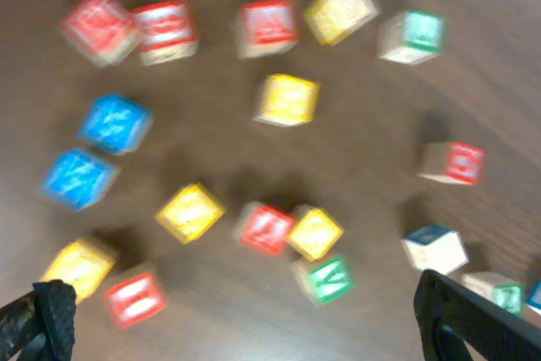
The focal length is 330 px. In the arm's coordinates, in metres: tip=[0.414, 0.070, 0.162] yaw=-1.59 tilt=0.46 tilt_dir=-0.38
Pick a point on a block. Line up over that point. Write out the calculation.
Block: at (192, 211)
Going straight down, the gripper lands at: (200, 222)
Error right in the image: about -0.005 m
Error up in the image: about 0.008 m
Image right, in the arm's axes = (cos(yaw), sin(yaw)) = (cos(-1.59), sin(-1.59)) = (-0.019, -1.000)
Image up, in the arm's axes = (-sin(yaw), cos(yaw)) = (1.000, -0.019)
Move = error right * image right + error up * image up = -0.005 * (-0.019, -1.000) + 0.008 * (1.000, -0.019) = (0.008, 0.005) m
New position = tip + move = (0.414, 0.070) + (0.008, 0.005) = (0.422, 0.075) m
Length of the move = sqrt(0.008^2 + 0.005^2) = 0.009 m
Lined up already (within 0.02 m)? 0.009 < 0.02, so yes
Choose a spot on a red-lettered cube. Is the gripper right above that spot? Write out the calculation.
Red-lettered cube: at (99, 25)
Going straight down, the gripper lands at: (200, 222)
Error right in the image: about -0.069 m
Error up in the image: about 0.136 m
Image right, in the arm's axes = (cos(yaw), sin(yaw)) = (cos(-1.59), sin(-1.59)) = (-0.019, -1.000)
Image up, in the arm's axes = (-sin(yaw), cos(yaw)) = (1.000, -0.019)
Move = error right * image right + error up * image up = -0.069 * (-0.019, -1.000) + 0.136 * (1.000, -0.019) = (0.137, 0.066) m
New position = tip + move = (0.414, 0.070) + (0.137, 0.066) = (0.551, 0.136) m
Length of the move = sqrt(0.137^2 + 0.066^2) = 0.152 m
Lined up (within 0.02 m)? 0.152 >= 0.02, so no
